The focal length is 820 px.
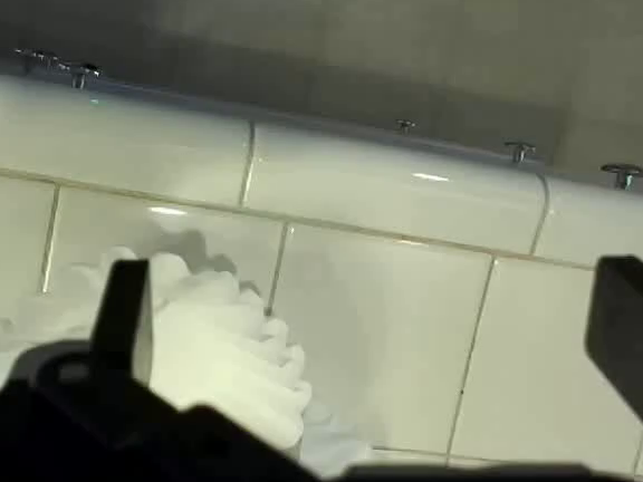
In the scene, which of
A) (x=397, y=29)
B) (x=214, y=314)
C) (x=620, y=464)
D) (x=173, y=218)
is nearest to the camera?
(x=214, y=314)

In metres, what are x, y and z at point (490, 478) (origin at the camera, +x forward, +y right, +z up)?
(0.102, 0.019, -0.028)

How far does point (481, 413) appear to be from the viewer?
18.19 inches

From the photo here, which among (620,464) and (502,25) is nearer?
(620,464)

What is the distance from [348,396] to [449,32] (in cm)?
111.0

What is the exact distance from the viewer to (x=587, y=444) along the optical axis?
0.484 m

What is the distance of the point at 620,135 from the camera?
61.57 inches

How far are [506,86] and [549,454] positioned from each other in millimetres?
1098

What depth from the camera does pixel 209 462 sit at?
0.091m

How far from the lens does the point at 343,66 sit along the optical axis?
4.596ft

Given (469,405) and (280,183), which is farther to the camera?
(469,405)

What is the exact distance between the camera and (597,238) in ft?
1.485

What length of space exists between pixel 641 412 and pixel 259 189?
26.4 cm

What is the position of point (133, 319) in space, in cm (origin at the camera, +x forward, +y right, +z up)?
(13.1, -3.1, -1.3)

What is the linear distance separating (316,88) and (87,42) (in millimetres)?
393

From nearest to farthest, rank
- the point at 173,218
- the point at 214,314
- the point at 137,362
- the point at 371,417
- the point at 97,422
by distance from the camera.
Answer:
the point at 97,422
the point at 137,362
the point at 214,314
the point at 173,218
the point at 371,417

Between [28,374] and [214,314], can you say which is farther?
[214,314]

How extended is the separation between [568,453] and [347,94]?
100.8cm

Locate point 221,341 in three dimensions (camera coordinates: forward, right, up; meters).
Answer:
(0.367, -0.045, -0.045)

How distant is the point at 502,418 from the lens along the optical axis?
46.6cm

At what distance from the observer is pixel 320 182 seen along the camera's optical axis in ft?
1.326

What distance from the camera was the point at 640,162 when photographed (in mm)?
1586

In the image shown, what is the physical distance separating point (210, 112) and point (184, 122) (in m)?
0.018
